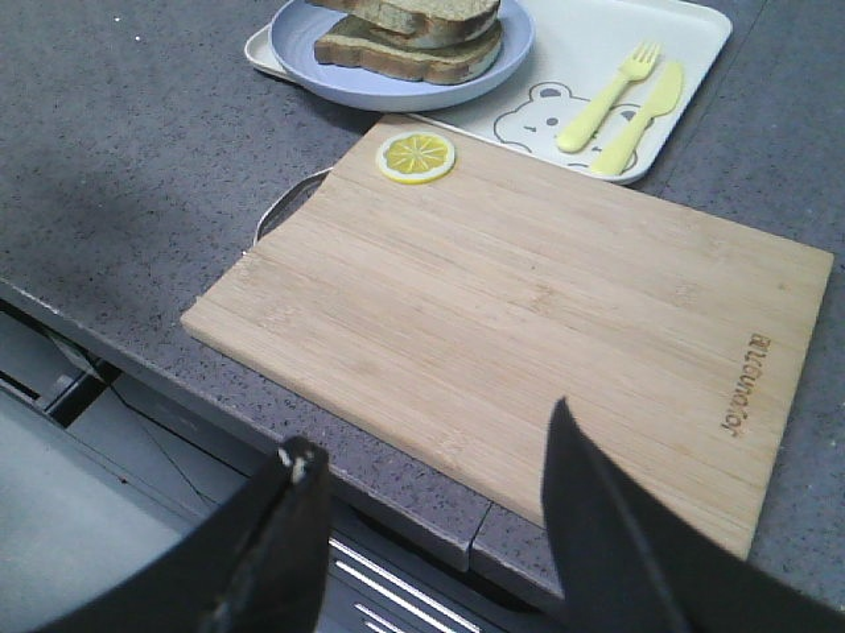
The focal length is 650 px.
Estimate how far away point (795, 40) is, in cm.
58.1
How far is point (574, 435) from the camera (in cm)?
10.6
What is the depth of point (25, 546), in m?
1.139
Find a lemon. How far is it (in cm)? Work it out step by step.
Location: (412, 157)
Edges: (376, 157), (454, 157)
Size in the image = 454 − 376 = 78 px
Real size ≈ 5.7 cm
Distance = focal length × real size / size in the image = 650 × 5.7 / 78 = 47.5 cm
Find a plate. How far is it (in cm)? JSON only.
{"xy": [300, 23], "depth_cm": 58.2}
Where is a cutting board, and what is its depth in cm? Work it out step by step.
Location: (436, 310)
Edges: (253, 248), (784, 421)
Size in the image = √((784 − 253)² + (421 − 248)²) = 558 px
Real size ≈ 32.6 cm
Distance = focal length × real size / size in the image = 650 × 32.6 / 558 = 38.0 cm
